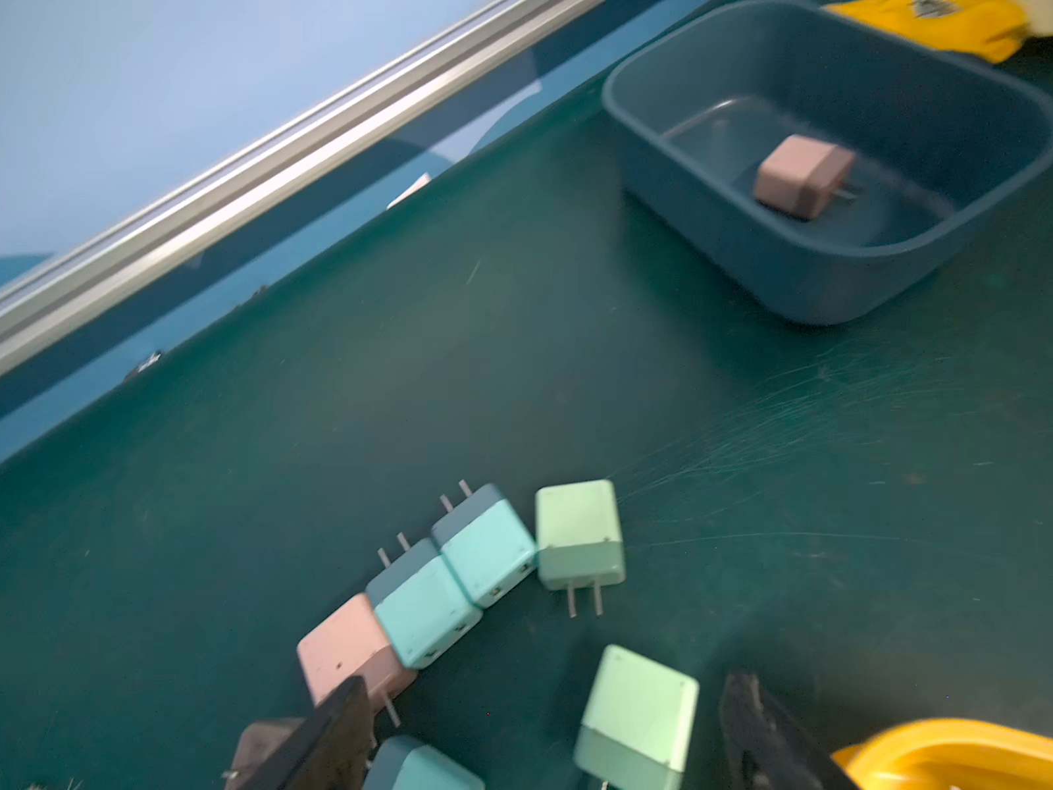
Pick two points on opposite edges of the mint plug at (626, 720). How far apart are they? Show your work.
Actual size ≈ 4.1 cm
Opposite edges: (585, 709), (690, 737)
Size in the image = √((690 - 585)² + (737 - 709)²) = 109 px
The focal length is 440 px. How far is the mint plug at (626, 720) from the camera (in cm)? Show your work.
Distance from the camera = focal length · actual size / size in the image = 440 · 4.1 / 109 = 16.6 cm
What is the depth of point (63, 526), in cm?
29.8
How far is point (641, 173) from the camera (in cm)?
30.0
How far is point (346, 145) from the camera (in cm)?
33.1
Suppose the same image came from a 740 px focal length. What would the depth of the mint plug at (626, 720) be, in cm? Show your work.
Distance from the camera = focal length · actual size / size in the image = 740 · 4.1 / 109 = 27.8 cm
